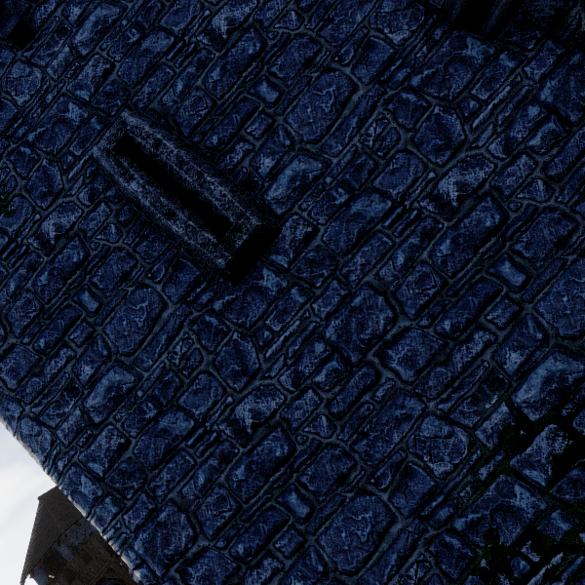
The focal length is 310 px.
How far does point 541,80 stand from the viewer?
11.1ft

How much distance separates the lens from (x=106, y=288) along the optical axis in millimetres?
4084

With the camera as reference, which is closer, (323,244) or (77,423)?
(323,244)

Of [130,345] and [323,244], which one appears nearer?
[323,244]

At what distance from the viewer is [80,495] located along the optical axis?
4062 millimetres

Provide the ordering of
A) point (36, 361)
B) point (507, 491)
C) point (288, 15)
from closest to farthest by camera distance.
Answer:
point (507, 491) → point (288, 15) → point (36, 361)

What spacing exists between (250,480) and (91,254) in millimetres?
3478

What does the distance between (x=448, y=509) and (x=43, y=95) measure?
728cm

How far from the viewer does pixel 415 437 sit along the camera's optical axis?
3.41 m

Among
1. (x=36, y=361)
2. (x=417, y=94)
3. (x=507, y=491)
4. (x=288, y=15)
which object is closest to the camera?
(x=507, y=491)

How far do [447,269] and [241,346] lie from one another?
2.53 meters

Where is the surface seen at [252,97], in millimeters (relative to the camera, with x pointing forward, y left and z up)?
(3902, 499, 2426)

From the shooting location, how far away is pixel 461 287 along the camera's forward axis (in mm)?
3412

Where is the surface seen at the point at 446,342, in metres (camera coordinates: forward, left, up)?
(3.41, -1.70, -0.55)

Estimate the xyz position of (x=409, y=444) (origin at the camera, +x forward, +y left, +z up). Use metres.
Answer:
(3.42, -1.29, -1.67)

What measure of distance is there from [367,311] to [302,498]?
227 cm

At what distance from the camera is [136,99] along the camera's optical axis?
13.6 ft

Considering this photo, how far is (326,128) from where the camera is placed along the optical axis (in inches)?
147

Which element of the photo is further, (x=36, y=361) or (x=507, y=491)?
(x=36, y=361)

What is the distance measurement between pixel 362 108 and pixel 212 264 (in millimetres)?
2567

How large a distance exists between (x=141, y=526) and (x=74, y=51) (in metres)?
6.30

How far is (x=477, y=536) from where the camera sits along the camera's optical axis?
3.27 m

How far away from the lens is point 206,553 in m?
3.71
